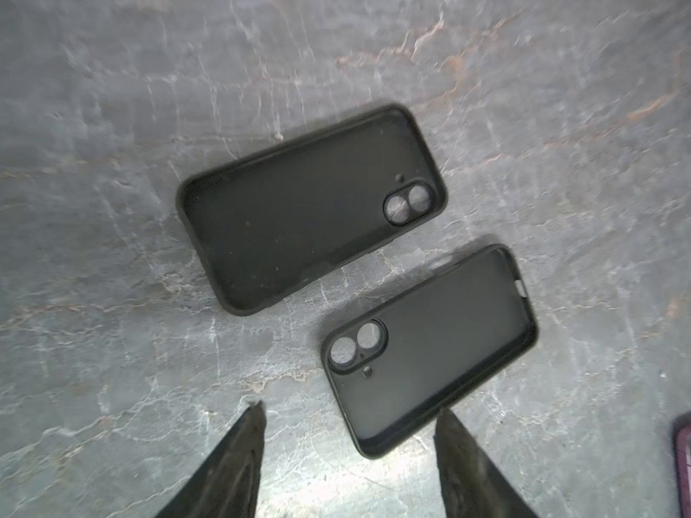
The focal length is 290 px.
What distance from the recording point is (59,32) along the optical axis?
146 mm

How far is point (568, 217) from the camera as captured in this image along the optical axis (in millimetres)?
231

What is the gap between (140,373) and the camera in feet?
0.481

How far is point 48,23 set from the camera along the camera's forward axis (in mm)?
145

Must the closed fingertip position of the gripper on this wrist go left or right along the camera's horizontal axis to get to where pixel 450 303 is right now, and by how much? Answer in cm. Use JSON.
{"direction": "right", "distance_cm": 7.1}

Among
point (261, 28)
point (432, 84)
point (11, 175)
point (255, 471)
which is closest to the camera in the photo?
point (255, 471)

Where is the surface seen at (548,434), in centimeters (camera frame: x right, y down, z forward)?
(15.0, 12.2, 21.3)

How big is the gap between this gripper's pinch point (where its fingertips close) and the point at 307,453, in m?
0.092

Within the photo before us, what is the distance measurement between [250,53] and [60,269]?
146mm

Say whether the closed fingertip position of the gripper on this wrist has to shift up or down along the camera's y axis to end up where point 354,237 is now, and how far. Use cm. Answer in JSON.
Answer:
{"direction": "up", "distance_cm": 6.2}

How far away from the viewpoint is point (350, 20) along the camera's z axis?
0.621ft

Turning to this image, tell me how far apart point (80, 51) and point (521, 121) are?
0.283 m

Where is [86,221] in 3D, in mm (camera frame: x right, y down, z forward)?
(-128, -17, 144)

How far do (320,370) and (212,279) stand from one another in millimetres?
77

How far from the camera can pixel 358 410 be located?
0.175 meters

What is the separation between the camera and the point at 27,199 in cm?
13.9

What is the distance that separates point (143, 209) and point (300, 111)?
0.101 metres

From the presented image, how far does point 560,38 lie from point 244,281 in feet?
1.033

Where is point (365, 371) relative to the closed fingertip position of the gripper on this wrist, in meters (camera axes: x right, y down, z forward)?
(0.011, 0.015, 0.083)

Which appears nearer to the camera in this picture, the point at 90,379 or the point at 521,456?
the point at 90,379

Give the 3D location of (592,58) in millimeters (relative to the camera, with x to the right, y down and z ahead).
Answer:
(219, -167, 251)

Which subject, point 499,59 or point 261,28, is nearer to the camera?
point 261,28

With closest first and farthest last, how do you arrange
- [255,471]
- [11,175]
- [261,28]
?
[255,471]
[11,175]
[261,28]

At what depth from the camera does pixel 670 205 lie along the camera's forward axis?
0.269 m

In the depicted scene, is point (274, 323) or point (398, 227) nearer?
point (274, 323)

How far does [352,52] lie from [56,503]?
273 millimetres

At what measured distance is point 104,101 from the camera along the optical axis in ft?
0.489
